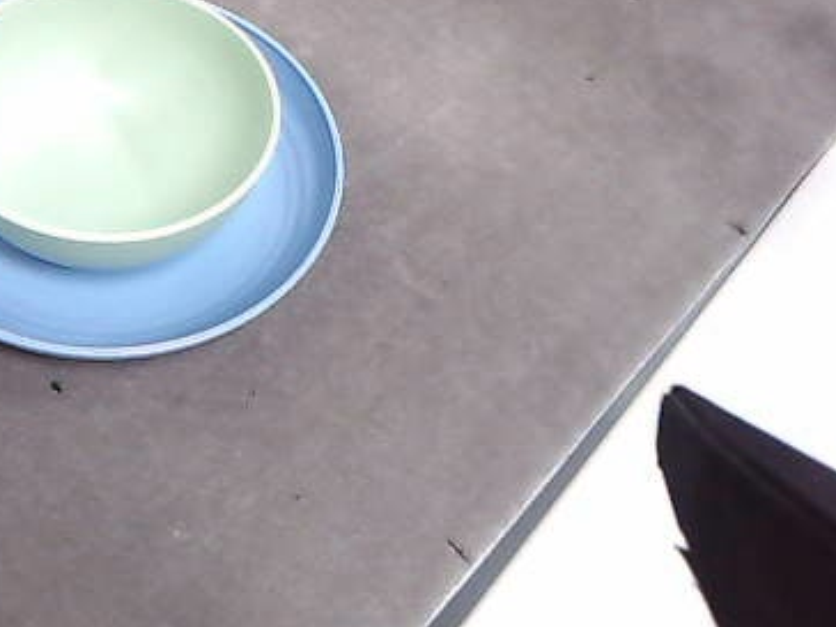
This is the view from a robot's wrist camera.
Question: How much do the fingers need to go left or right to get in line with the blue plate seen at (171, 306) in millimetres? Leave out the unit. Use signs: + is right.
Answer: -43

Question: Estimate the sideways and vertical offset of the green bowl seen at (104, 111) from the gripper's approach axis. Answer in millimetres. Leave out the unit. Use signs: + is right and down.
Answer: (-79, 68)

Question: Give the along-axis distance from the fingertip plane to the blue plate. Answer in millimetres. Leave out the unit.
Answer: 267

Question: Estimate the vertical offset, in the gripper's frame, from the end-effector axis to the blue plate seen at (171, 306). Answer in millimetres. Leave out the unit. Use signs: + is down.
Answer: 126

